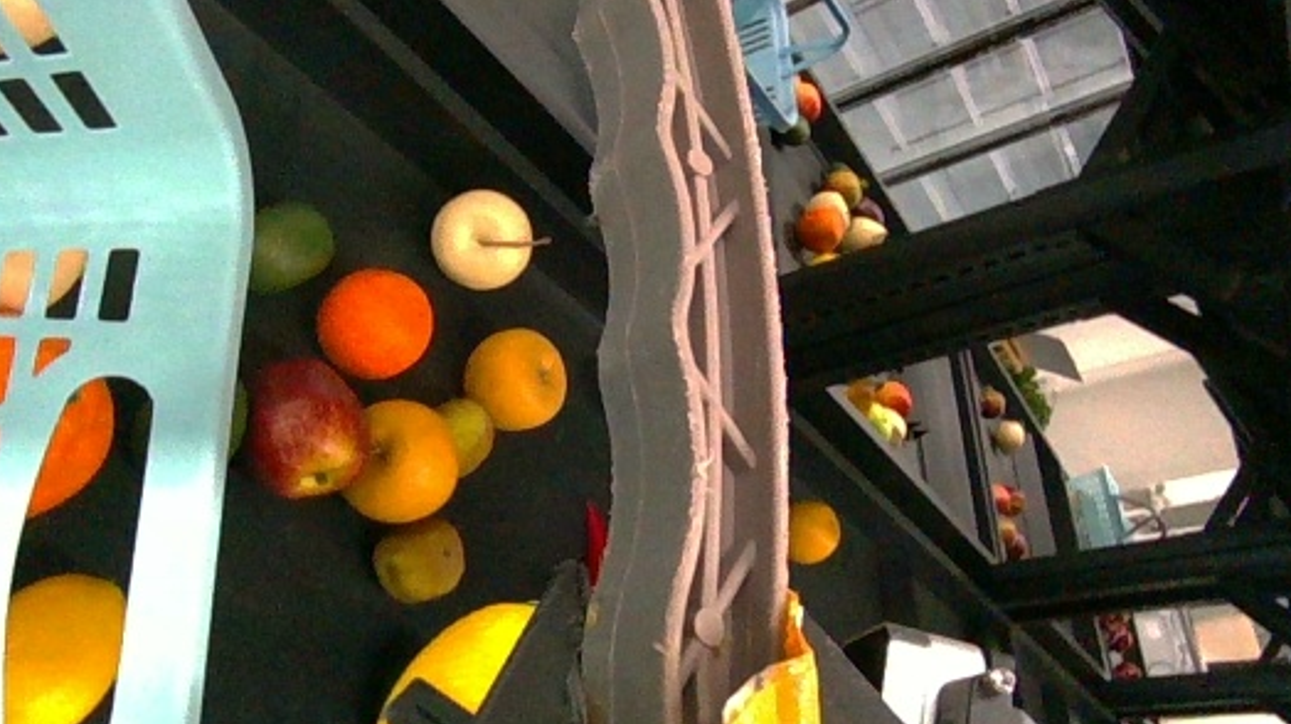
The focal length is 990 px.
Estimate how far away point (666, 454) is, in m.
0.078
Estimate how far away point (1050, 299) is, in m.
1.023
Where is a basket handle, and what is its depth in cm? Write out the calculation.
Location: (659, 259)
Edges: (601, 379), (781, 369)
Apparent size = √((781 − 601)² + (379 − 369)²) = 180 px
Physical size ≈ 1.6 cm
Depth = focal length × physical size / apparent size = 990 × 1.6 / 180 = 8.8 cm
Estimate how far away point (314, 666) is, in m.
0.604
